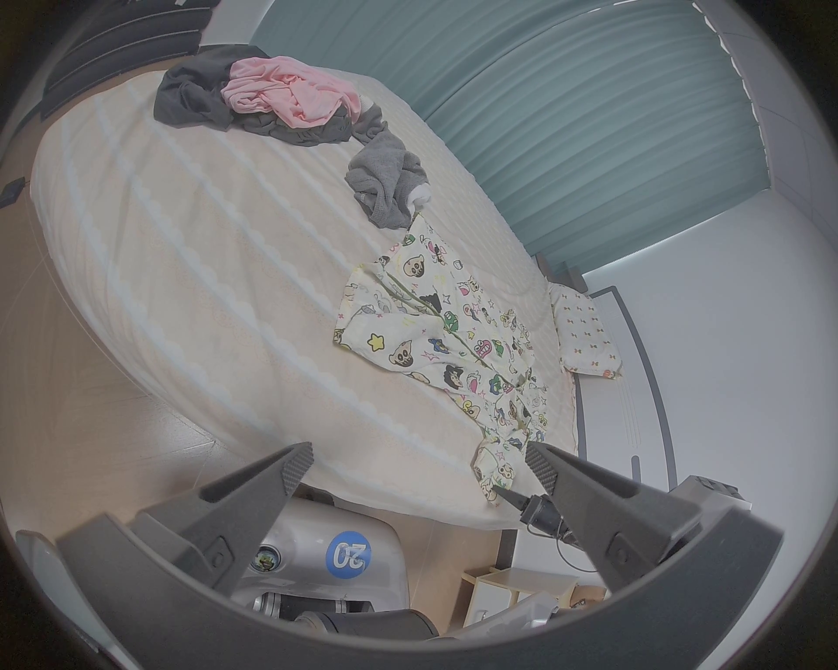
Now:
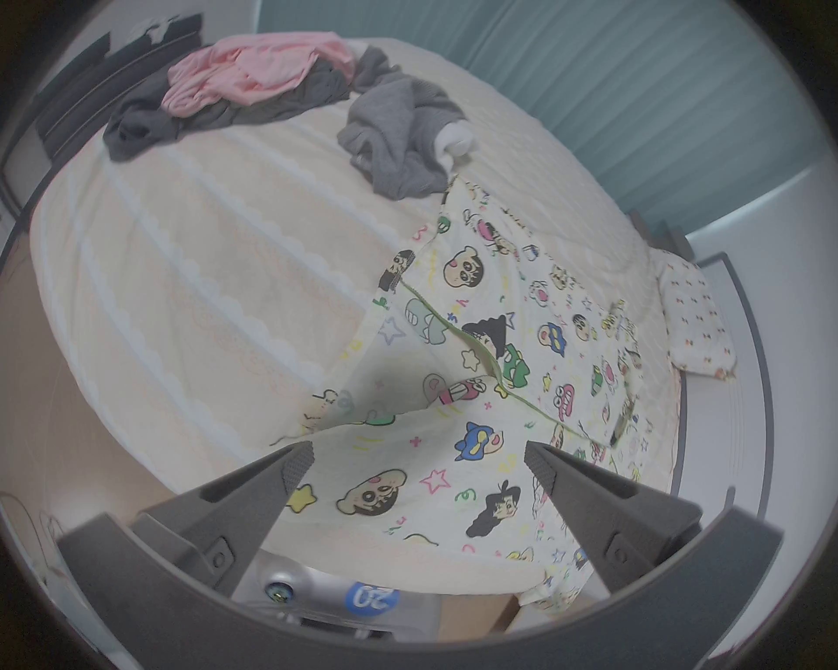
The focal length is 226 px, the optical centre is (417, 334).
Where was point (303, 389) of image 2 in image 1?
[337, 325]
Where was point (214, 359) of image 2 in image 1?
[280, 298]
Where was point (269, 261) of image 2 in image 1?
[312, 248]
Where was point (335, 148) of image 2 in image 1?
[343, 182]
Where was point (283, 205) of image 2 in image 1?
[316, 215]
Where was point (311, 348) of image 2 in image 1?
[340, 303]
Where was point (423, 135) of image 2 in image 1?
[402, 189]
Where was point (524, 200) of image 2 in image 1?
[453, 239]
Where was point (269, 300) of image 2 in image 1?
[314, 271]
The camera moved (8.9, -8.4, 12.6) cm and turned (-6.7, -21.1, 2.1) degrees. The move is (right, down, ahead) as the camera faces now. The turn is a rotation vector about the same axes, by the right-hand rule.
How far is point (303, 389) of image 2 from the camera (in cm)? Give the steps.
Match in image 1: (337, 325)
Lens distortion: too large to triangulate
Depth ≈ 15.7 cm
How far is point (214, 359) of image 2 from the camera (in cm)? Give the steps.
Match in image 1: (280, 298)
Lens distortion: too large to triangulate
Depth ≈ 13.5 cm
